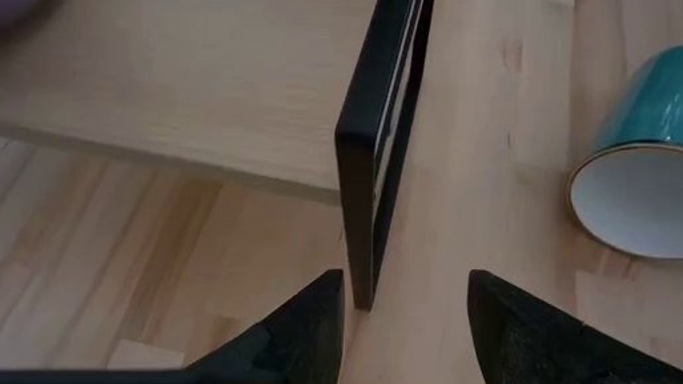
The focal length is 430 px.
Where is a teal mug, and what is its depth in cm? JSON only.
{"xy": [662, 183], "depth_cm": 24.5}
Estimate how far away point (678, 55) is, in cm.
28.0
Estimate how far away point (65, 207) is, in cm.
29.3
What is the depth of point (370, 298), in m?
0.245
